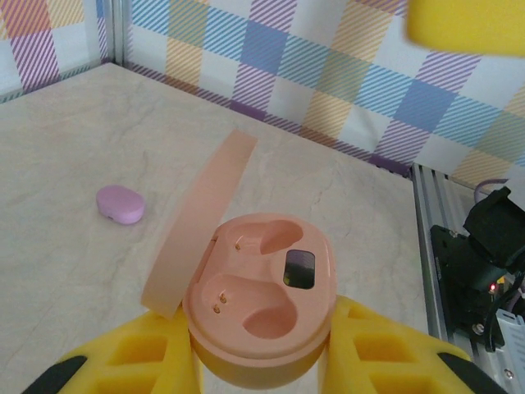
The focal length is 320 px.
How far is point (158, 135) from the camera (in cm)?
55.5
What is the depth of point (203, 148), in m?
0.56
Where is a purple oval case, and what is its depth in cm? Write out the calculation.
Location: (120, 204)
Endpoints: (98, 193), (142, 215)
Apparent size = √((142 - 98)² + (215 - 193)²) = 49 px
Real size ≈ 5.9 cm
Depth = focal length × real size / apparent size = 320 × 5.9 / 49 = 38.5 cm
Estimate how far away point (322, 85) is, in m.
0.68
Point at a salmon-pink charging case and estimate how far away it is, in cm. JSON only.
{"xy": [254, 282], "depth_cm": 8.3}
